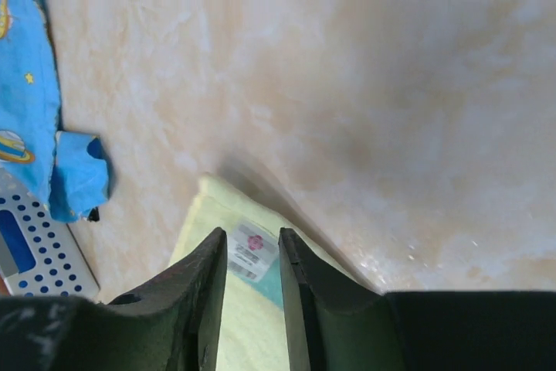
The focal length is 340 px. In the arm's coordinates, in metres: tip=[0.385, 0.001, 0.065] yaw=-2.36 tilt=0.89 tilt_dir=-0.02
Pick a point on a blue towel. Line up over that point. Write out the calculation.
Blue towel: pixel (11, 100)
Where the gripper would land: (310, 207)
Error right in the image ≈ -0.369 m
Error up in the image ≈ 0.050 m
Image right, in the arm's axes = (cos(yaw), sin(yaw)) = (cos(-2.36), sin(-2.36)) = (-0.710, -0.704)
Image up, in the arm's axes = (-sin(yaw), cos(yaw)) = (0.704, -0.710)
Move = error right × image right + error up × image up = -0.369 × (-0.710, -0.704) + 0.050 × (0.704, -0.710) = (0.297, 0.224) m
Goal = tip + move = (0.385, 0.001) + (0.297, 0.224) = (0.682, 0.225) m
Length of the move = √(0.297² + 0.224²) = 0.372 m
Already lined up (within 0.02 m)? 0.372 ≥ 0.02, so no
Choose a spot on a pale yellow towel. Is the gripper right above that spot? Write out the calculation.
Pale yellow towel: pixel (252, 349)
Where the gripper would land: (310, 207)
Error right in the image ≈ -0.046 m
Error up in the image ≈ -0.125 m
Image right, in the arm's axes = (cos(yaw), sin(yaw)) = (cos(-2.36), sin(-2.36)) = (-0.710, -0.704)
Image up, in the arm's axes = (-sin(yaw), cos(yaw)) = (0.704, -0.710)
Move = error right × image right + error up × image up = -0.046 × (-0.710, -0.704) + (-0.125) × (0.704, -0.710) = (-0.055, 0.121) m
Goal = tip + move = (0.385, 0.001) + (-0.055, 0.121) = (0.330, 0.122) m
Length of the move = √((-0.055)² + 0.121²) = 0.133 m
Lined up (within 0.02 m)? 0.133 ≥ 0.02, so no
